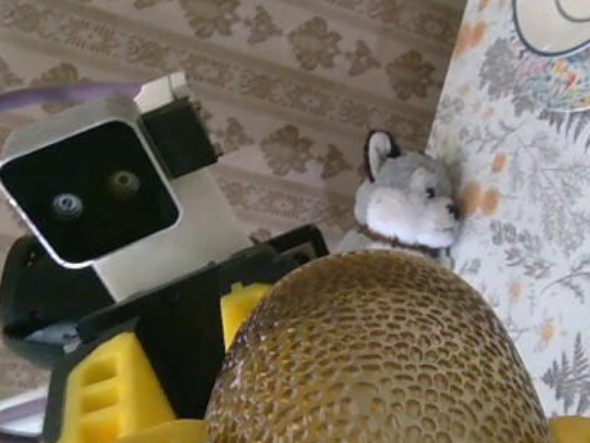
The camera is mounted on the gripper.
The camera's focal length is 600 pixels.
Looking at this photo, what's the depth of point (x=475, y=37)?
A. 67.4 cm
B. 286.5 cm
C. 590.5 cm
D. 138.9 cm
A. 67.4 cm
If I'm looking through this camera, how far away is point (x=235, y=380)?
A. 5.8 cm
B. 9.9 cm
B. 9.9 cm
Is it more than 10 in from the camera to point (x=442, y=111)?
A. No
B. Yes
B. Yes
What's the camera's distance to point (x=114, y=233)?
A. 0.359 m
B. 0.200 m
B. 0.200 m
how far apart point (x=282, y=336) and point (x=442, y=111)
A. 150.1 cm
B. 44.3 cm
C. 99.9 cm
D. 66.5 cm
D. 66.5 cm
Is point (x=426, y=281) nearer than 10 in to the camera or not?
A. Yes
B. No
A. Yes
